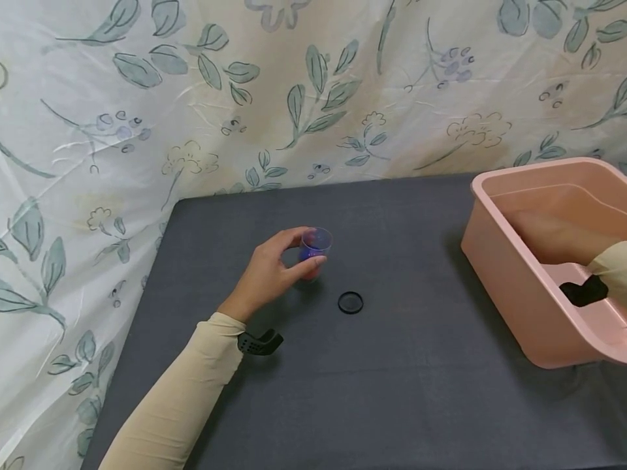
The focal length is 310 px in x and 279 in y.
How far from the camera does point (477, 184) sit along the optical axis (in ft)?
1.527

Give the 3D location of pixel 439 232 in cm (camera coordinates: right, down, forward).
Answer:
(26.2, -0.5, 62.6)

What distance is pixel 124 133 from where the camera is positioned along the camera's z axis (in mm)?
480

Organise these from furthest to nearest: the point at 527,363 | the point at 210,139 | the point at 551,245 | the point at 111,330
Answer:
the point at 210,139, the point at 111,330, the point at 527,363, the point at 551,245

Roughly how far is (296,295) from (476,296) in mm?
319

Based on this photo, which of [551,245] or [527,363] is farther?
[527,363]

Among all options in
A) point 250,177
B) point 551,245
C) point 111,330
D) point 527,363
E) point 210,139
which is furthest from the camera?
point 250,177

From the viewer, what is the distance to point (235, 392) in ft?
1.550

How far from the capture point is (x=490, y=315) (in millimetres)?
502

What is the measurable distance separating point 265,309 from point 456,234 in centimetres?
41.1

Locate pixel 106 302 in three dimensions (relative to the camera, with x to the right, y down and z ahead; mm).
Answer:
(-340, 124, 519)

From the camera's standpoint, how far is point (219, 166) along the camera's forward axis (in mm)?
673

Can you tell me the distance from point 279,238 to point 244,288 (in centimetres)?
9.1

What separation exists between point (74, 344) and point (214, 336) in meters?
0.217

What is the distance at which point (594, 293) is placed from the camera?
0.354 metres

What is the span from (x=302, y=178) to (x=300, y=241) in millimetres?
309

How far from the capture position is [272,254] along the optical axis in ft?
1.417

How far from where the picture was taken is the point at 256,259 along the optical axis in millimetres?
435

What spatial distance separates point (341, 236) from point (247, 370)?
323mm

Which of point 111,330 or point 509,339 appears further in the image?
point 111,330

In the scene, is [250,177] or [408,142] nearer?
[408,142]

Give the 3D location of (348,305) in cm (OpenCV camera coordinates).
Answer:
(6.2, 13.9, 53.9)

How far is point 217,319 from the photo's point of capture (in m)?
0.411
